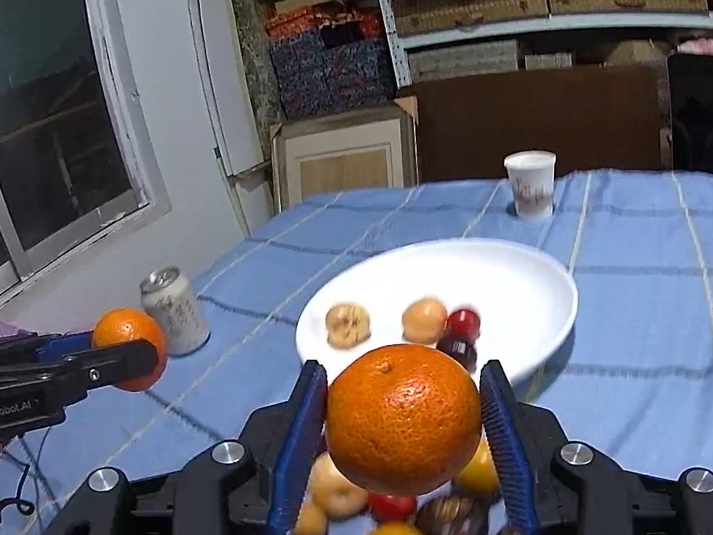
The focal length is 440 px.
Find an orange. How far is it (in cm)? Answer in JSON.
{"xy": [403, 409], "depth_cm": 10.3}
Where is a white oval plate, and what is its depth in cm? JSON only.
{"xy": [525, 298], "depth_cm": 41.2}
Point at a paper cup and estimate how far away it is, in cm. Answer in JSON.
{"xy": [528, 167], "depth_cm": 55.4}
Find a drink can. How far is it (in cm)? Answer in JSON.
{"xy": [169, 301], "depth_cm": 42.4}
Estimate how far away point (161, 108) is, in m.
1.320
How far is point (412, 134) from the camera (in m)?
1.461
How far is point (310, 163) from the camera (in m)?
1.656
